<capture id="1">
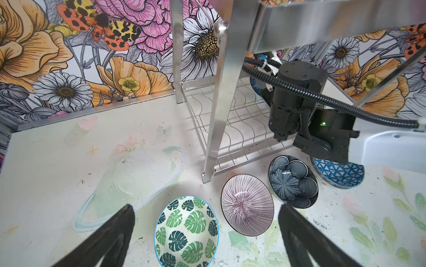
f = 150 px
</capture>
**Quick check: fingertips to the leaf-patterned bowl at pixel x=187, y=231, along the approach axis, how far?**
about 13.7 centimeters

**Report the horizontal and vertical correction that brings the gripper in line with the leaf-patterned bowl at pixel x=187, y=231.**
left by 4.2 centimeters; down by 24.3 centimeters

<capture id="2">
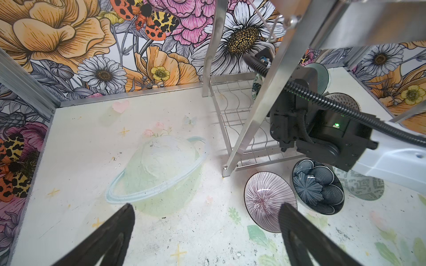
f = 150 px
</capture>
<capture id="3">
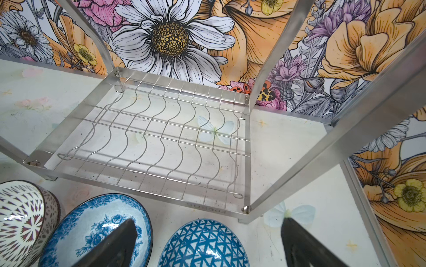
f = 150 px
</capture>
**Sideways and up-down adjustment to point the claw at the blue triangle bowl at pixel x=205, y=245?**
left by 0.3 centimeters; down by 12.4 centimeters

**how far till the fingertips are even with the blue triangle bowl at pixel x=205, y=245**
about 6.2 centimeters

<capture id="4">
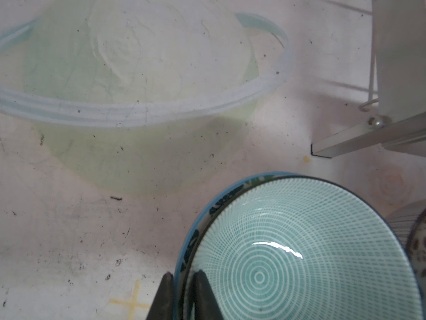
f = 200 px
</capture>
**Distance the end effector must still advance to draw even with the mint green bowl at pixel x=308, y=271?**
about 2.3 centimeters

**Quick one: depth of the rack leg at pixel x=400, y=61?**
about 12.9 centimeters

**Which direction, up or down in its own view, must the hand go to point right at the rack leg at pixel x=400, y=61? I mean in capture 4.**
up

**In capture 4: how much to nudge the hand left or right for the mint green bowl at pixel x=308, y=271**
right by 7.9 centimeters

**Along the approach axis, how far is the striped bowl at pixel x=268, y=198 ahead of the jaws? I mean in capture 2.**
about 18.5 centimeters

